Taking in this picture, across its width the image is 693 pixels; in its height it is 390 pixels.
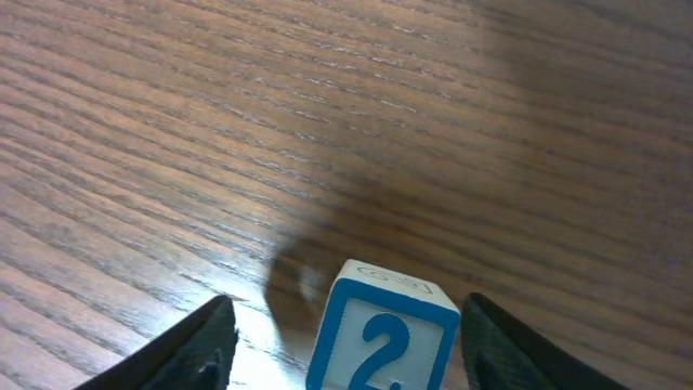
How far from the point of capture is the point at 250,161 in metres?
0.12

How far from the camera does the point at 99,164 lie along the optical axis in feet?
0.40

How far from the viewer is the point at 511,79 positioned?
0.364ft

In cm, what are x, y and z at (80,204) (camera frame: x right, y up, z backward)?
(-9.1, -0.4, -12.1)

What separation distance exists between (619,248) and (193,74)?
148 mm

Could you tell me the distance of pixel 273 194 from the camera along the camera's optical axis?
11.5 cm

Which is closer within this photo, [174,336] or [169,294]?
[174,336]

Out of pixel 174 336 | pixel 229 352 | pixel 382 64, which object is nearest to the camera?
pixel 174 336

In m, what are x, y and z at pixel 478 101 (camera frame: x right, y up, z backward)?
(0.043, 0.029, -0.111)

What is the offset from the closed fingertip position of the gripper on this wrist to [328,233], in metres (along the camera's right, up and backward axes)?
(-0.004, 0.022, -0.018)

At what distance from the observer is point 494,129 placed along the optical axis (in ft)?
0.36

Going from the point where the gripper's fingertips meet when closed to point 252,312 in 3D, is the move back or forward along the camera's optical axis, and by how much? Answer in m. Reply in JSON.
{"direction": "forward", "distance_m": 0.019}

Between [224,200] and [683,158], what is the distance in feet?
0.47

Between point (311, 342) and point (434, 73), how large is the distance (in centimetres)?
9.5

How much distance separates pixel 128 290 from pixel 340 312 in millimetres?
81

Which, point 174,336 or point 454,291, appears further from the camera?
point 454,291

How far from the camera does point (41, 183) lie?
123 millimetres

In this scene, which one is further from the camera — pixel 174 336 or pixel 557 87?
pixel 557 87

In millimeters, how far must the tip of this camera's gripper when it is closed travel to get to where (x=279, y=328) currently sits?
28

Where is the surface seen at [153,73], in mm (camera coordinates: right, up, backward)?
(-66, 42, -122)

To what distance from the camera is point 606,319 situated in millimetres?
104

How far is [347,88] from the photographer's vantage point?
0.378 feet

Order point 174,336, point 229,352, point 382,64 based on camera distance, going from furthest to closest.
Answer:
point 382,64, point 229,352, point 174,336

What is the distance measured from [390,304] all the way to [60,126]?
0.424 ft

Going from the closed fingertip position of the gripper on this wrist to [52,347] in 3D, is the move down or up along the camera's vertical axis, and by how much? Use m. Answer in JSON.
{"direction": "down", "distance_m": 0.018}

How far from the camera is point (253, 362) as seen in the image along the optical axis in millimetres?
112

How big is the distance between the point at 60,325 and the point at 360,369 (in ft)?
0.36
